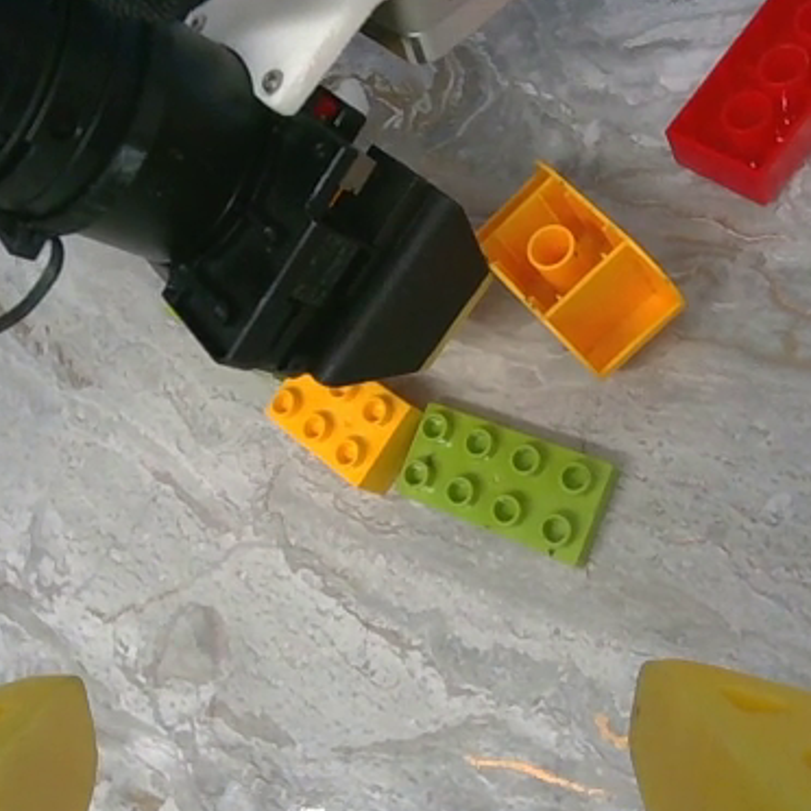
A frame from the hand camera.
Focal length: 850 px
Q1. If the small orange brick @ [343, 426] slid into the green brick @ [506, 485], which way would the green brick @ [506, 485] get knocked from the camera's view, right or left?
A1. right

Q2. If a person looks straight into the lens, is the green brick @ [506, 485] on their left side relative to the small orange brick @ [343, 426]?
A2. yes

